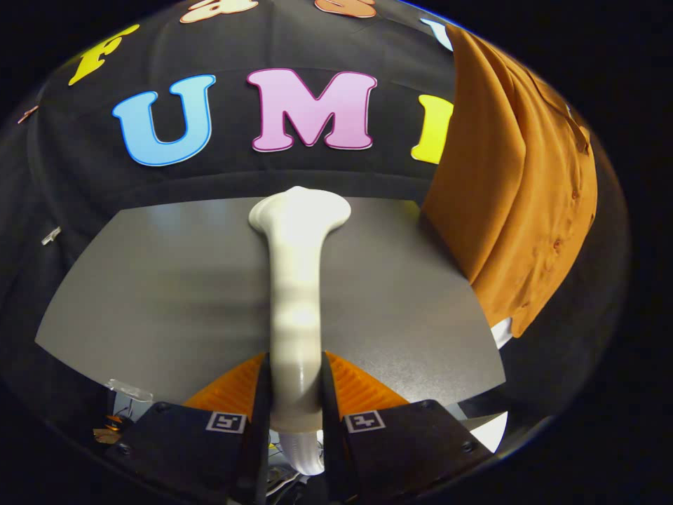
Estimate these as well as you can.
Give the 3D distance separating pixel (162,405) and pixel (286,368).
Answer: 7.6 cm
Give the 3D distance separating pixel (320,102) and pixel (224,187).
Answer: 40.9 cm
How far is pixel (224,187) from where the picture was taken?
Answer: 61.5 cm
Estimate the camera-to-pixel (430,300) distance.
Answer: 20.4 cm
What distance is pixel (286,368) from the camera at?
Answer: 11.6 cm
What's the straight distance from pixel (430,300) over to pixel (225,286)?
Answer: 19.4 cm
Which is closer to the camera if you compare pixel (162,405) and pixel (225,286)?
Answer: pixel (162,405)
